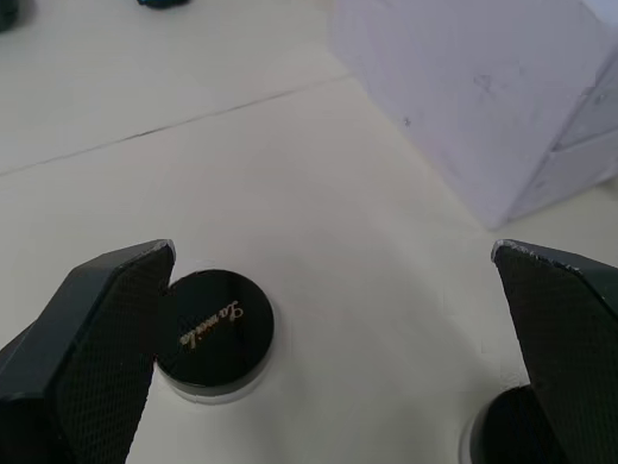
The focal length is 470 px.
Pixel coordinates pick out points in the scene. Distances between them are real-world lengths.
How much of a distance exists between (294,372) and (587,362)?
15.5cm

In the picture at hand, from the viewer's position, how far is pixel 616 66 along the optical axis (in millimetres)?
182

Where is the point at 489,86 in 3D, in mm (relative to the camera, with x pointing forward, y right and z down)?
(230, 88, -72)

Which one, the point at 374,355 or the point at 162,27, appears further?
the point at 162,27

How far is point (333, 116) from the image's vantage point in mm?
322

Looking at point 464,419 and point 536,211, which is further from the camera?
point 536,211

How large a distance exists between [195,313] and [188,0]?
310 mm

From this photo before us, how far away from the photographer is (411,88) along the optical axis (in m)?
0.288

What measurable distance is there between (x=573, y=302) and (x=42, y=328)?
7.9 centimetres

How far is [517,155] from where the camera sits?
230 millimetres

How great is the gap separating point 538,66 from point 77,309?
0.206 m

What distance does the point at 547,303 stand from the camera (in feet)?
0.272

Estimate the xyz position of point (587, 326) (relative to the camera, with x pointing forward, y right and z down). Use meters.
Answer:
(0.072, 0.042, 0.014)

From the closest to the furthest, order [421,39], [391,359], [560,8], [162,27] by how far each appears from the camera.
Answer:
[560,8] < [391,359] < [421,39] < [162,27]

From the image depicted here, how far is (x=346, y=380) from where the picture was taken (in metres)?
0.213

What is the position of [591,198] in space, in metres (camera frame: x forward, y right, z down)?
(0.291, 0.174, -0.021)

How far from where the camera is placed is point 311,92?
1.098 ft

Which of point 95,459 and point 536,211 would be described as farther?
point 536,211

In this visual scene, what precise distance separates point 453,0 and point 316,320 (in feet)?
0.565

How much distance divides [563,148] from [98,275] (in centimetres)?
21.6

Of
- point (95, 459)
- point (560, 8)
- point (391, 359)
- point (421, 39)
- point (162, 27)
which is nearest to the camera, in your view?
point (95, 459)

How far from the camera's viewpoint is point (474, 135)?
25.1 centimetres

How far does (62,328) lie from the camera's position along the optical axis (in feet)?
0.203
